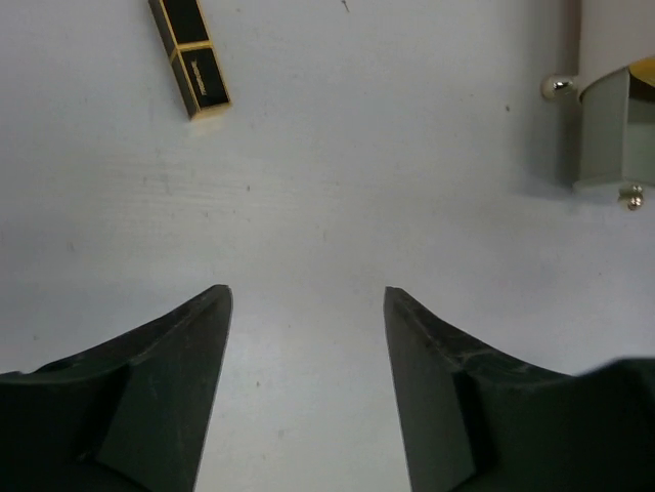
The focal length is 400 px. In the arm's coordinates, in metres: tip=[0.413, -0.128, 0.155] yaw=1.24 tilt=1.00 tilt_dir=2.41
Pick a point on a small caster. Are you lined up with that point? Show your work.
Small caster: at (556, 86)
Spot straight below the gripper: (206, 275)
Offset right in the image: about 0.371 m
Offset up in the image: about 0.195 m
Image right, in the arm's axes = (cos(yaw), sin(yaw)) = (cos(1.24), sin(1.24)) = (0.325, 0.946)
Image up, in the arm's axes = (-sin(yaw), cos(yaw)) = (-0.946, 0.325)
Move = offset right * image right + offset up * image up = 0.371 * (0.325, 0.946) + 0.195 * (-0.946, 0.325) = (-0.064, 0.414) m
New position = tip + move = (0.413, -0.128) + (-0.064, 0.414) = (0.349, 0.286) m
Length of the move = sqrt((-0.064)^2 + 0.414^2) = 0.419 m
Lined up (within 0.02 m)? 0.419 >= 0.02, so no
